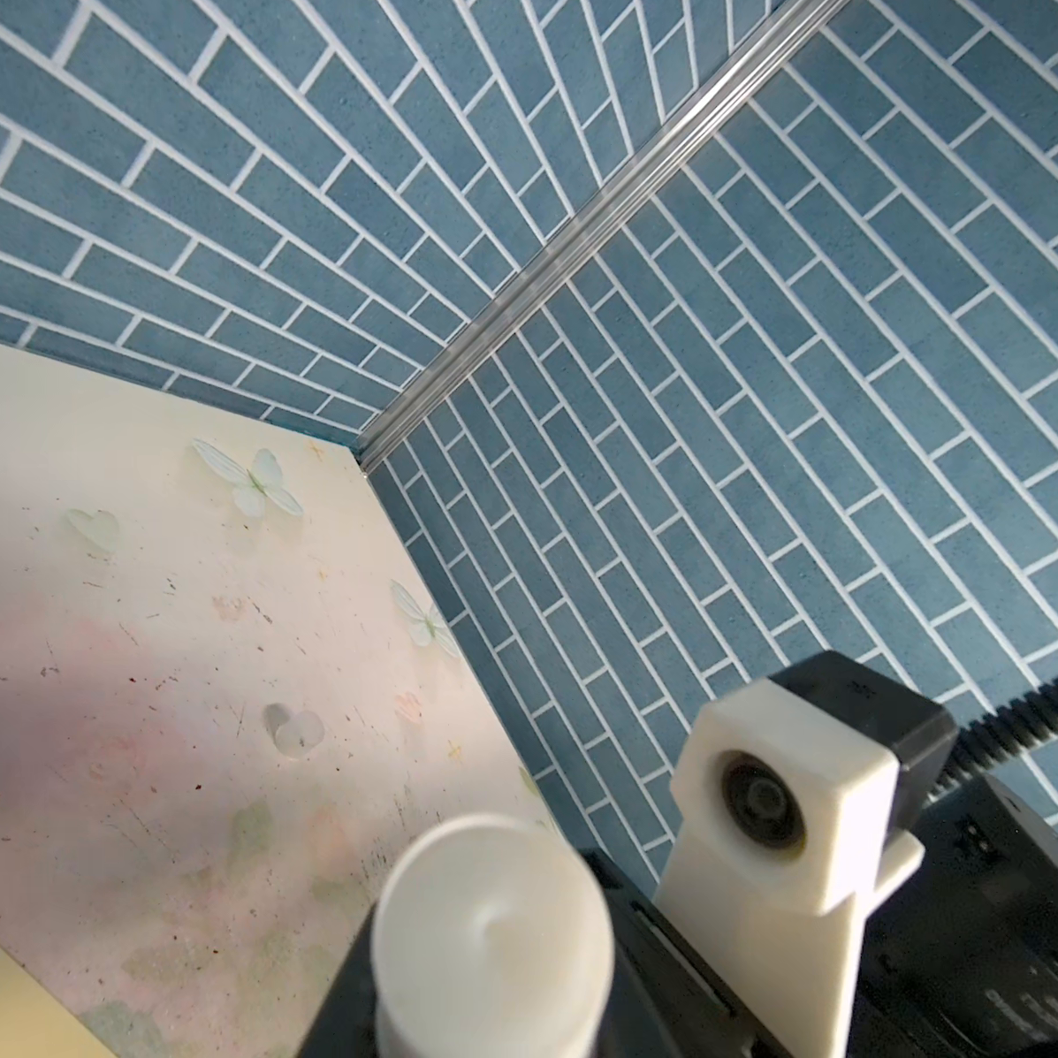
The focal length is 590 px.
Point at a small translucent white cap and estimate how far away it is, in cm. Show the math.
Location: (510, 1009)
Opposite edges: (372, 936), (612, 936)
Apparent span = 612 - 372 = 240 px
Physical span ≈ 2.6 cm
Depth = focal length * physical span / apparent span = 590 * 2.6 / 240 = 6.4 cm
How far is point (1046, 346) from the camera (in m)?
0.535
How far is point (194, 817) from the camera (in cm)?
34.8
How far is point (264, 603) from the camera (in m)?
0.494
